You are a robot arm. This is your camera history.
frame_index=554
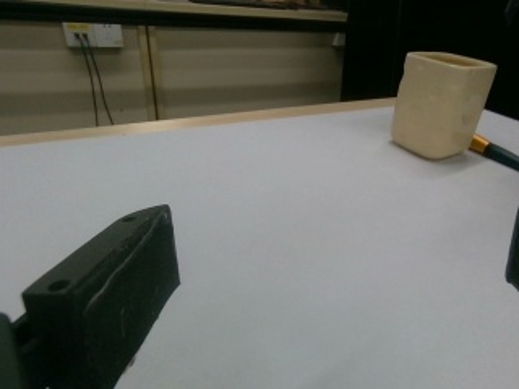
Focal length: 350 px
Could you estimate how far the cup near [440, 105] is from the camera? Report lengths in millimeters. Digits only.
375
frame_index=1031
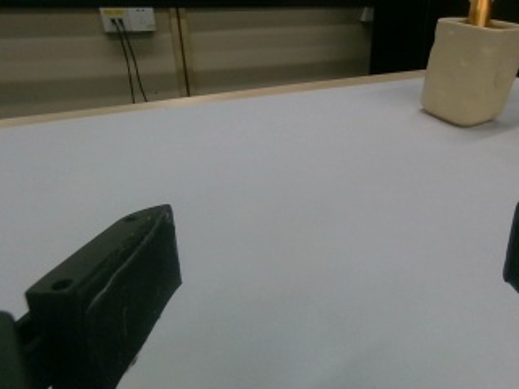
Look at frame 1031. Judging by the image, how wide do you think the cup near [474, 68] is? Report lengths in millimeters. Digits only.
96
